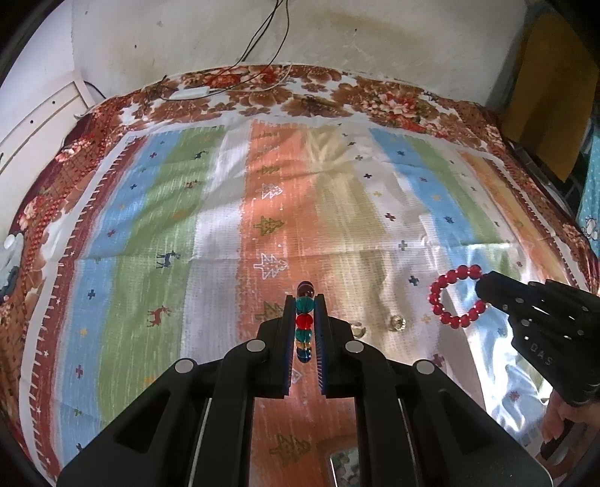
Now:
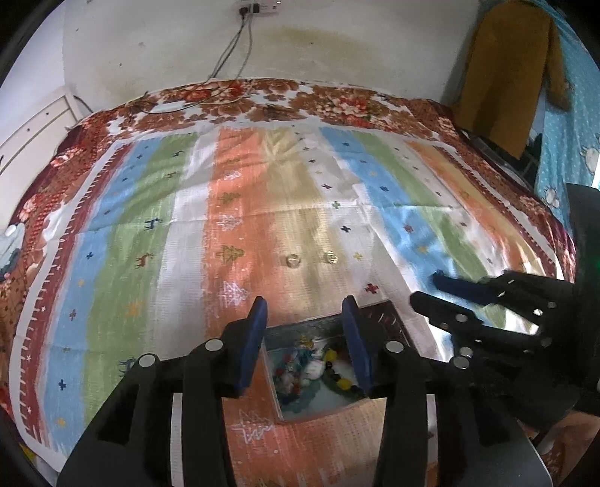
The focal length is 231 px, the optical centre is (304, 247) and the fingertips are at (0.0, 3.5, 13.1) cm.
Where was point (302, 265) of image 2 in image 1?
[366, 336]
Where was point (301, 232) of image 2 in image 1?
[364, 285]
